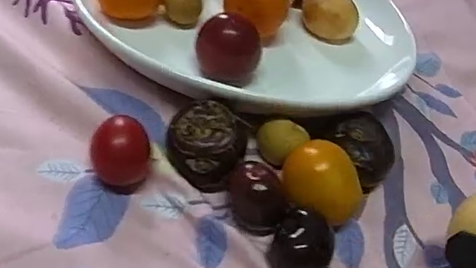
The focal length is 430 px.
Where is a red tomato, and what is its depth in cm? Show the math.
Pixel: (120, 145)
Edges: (120, 115), (120, 187)
Apparent size = 187 - 115 = 72 px
Actual size ~ 3.3 cm
Distance = focal length * actual size / apparent size = 430 * 3.3 / 72 = 19.7 cm
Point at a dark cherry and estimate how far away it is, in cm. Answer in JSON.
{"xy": [300, 250], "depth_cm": 17.3}
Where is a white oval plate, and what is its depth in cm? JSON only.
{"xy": [304, 75], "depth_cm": 27.5}
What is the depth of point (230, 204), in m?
0.20
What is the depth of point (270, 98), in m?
0.21
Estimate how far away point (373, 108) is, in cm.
26.8
